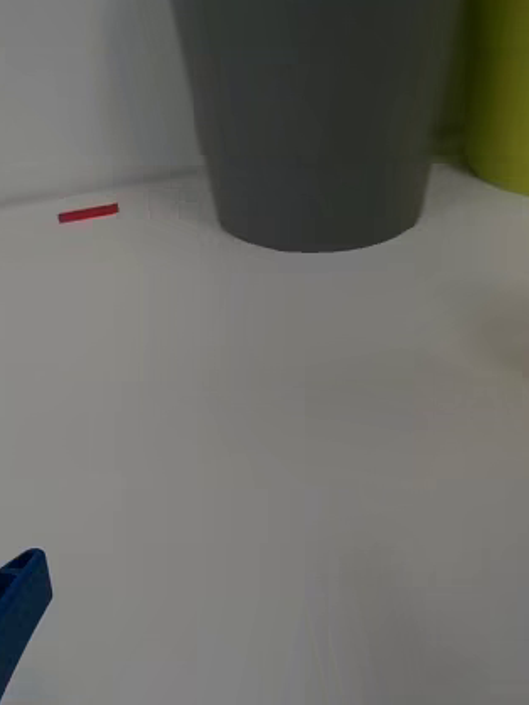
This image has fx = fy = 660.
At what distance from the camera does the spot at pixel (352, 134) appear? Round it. approximately 16 inches
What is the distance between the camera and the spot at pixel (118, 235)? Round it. approximately 20 inches
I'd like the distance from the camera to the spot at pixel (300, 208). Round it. approximately 17 inches
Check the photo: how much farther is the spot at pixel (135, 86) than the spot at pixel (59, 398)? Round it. approximately 7 inches
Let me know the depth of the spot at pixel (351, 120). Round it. approximately 15 inches
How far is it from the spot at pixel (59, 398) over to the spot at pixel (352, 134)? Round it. approximately 9 inches
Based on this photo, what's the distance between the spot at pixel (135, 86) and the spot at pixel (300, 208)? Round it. approximately 7 inches
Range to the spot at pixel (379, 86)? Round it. approximately 15 inches
